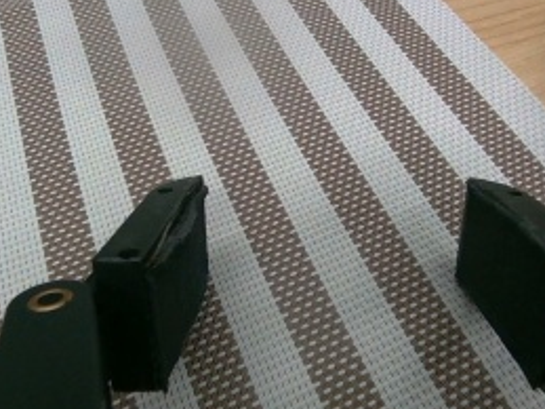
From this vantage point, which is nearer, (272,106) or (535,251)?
(535,251)

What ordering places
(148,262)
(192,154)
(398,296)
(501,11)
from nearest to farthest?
(148,262)
(398,296)
(192,154)
(501,11)

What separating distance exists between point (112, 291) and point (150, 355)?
11 mm

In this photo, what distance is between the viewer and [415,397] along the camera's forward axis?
9.3 centimetres

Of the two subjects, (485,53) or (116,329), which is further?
(485,53)

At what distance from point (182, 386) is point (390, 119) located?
0.087 metres

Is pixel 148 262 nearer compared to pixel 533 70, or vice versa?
pixel 148 262

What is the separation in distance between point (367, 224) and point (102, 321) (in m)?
0.066

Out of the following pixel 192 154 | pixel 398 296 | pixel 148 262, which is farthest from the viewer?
pixel 192 154

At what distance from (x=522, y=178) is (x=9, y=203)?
0.435 feet

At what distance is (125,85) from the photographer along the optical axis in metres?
0.135

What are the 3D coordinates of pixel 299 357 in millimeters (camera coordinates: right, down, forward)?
(6, 32, 98)

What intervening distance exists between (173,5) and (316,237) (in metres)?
0.097

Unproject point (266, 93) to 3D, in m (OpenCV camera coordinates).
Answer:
(-0.002, -0.032, 0.134)

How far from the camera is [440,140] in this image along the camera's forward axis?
0.406 feet

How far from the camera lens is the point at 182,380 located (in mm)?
97

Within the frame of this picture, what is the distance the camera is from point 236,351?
99 mm

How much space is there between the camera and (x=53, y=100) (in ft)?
0.434

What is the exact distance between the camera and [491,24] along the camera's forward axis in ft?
0.478

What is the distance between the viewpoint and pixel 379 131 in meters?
0.126

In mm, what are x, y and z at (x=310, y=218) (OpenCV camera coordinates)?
(10, 3, 114)

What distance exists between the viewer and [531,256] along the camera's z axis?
6.9 centimetres

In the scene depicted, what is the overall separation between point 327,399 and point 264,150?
0.207 ft
